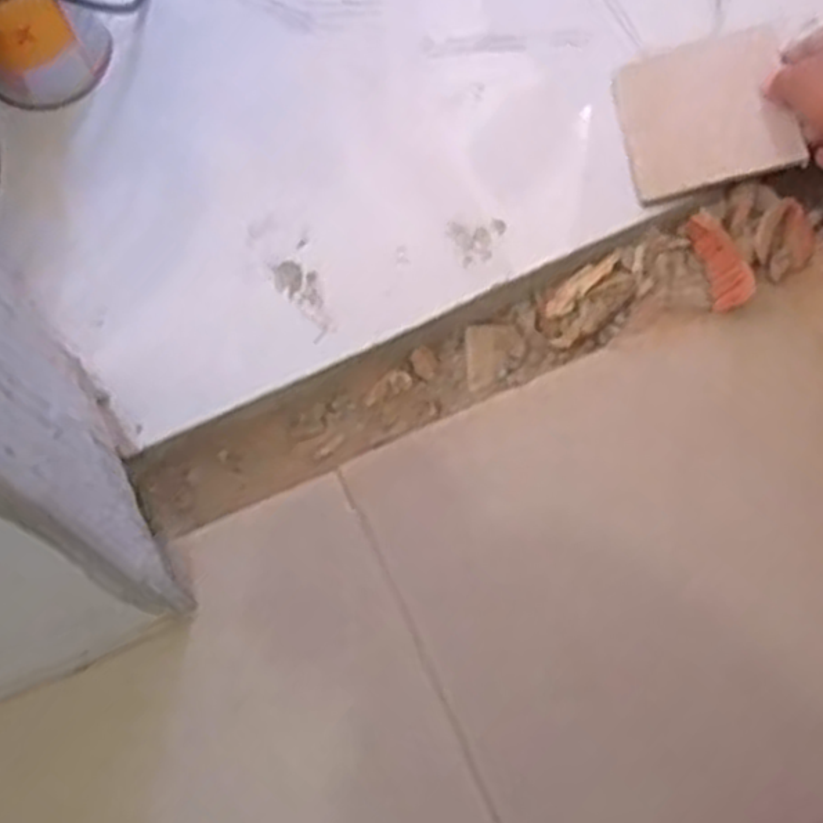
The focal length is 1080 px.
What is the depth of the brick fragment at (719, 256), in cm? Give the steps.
Opposite edges: (701, 211), (737, 309)
True span: about 6.4 cm
Apparent span = sqrt((737 - 701)^2 + (309 - 211)^2) = 104 px
Distance from the camera = focal length * true span / apparent span = 1080 * 6.4 / 104 = 66.5 cm
